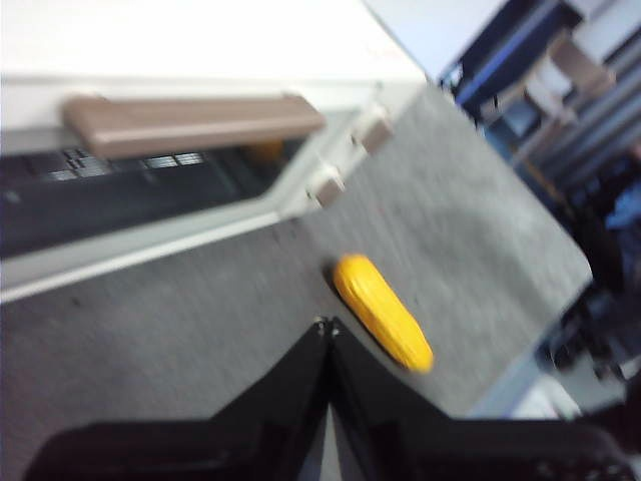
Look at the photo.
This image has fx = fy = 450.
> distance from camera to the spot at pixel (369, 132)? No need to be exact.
38 centimeters
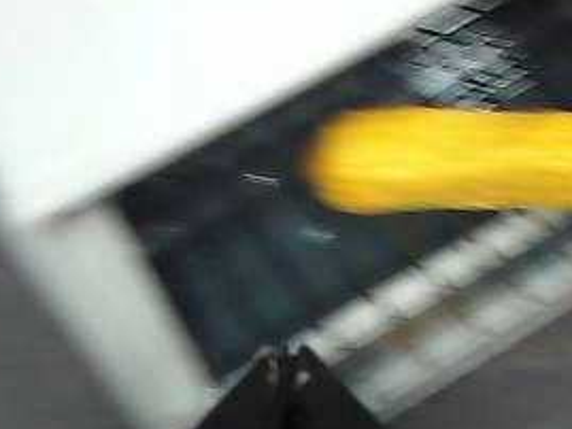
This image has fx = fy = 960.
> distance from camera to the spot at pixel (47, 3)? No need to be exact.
33 centimeters
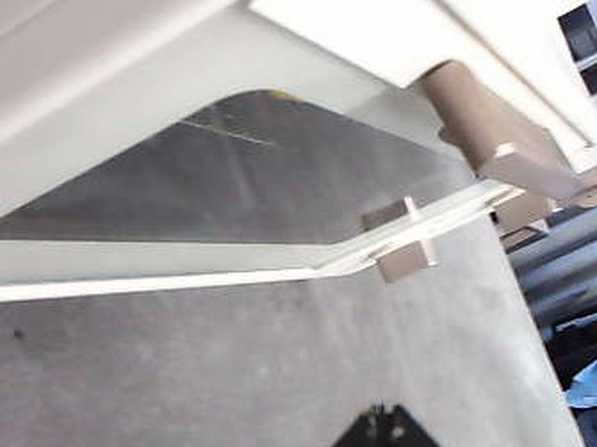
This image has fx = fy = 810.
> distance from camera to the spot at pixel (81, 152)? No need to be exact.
18 centimeters
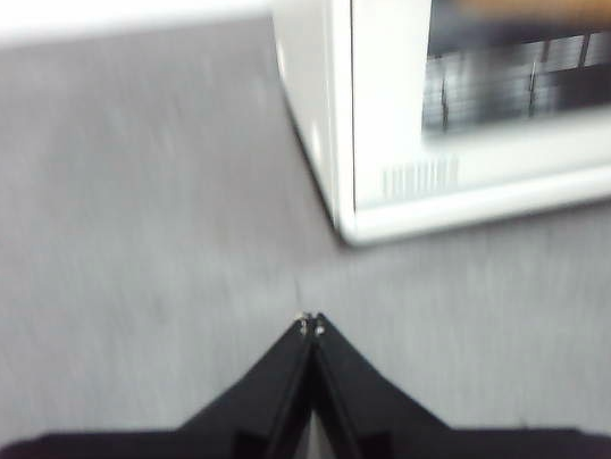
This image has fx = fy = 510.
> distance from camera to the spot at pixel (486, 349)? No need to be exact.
24 centimeters
